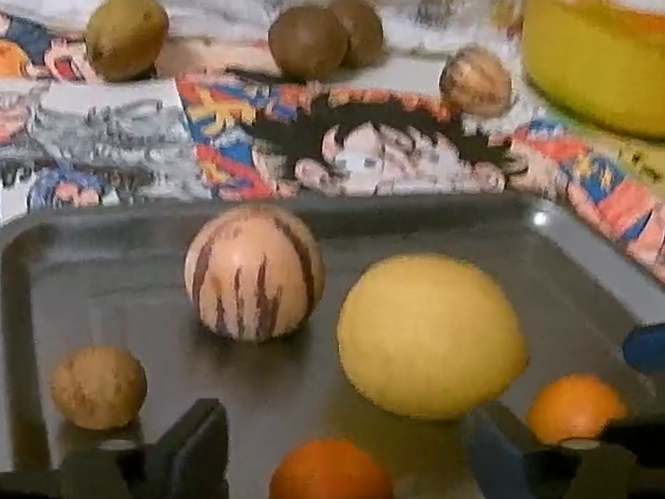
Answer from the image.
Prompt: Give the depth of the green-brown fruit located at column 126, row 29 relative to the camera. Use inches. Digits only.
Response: 16.1

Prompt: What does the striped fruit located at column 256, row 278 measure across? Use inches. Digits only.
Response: 2.0

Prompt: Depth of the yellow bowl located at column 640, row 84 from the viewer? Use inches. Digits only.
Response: 19.7

